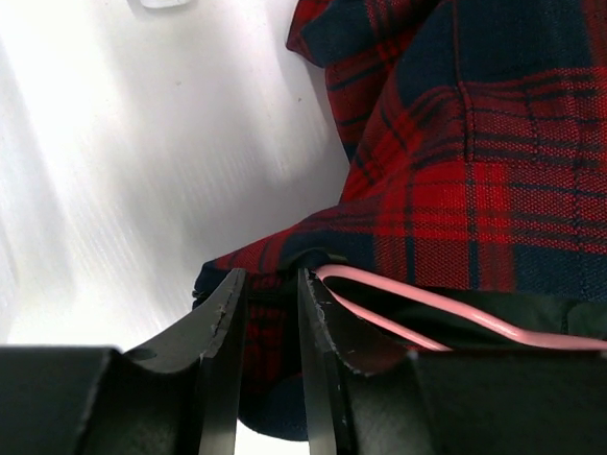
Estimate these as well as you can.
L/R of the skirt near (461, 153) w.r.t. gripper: right
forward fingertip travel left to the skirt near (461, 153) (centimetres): 2.5
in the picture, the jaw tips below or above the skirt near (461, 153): below
